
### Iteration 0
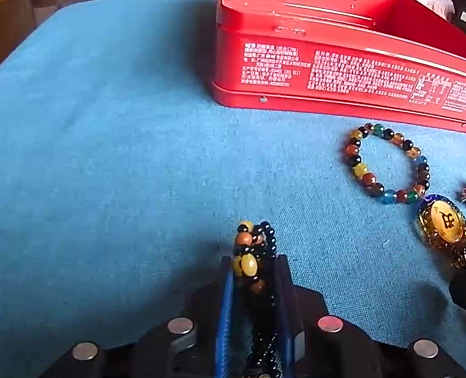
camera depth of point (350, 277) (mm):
132

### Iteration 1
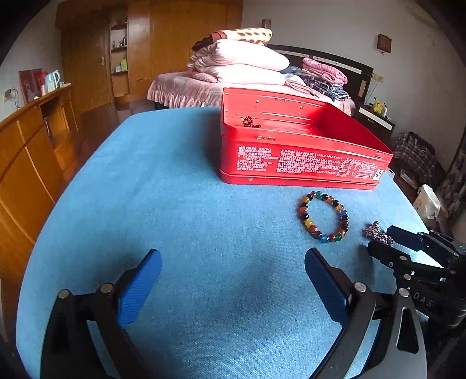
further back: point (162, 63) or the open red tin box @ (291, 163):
point (162, 63)
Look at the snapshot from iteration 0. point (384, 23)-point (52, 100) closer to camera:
point (52, 100)
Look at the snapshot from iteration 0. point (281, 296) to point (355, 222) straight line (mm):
83
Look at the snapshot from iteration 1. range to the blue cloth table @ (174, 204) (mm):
176
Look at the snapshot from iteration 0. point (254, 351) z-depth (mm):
102
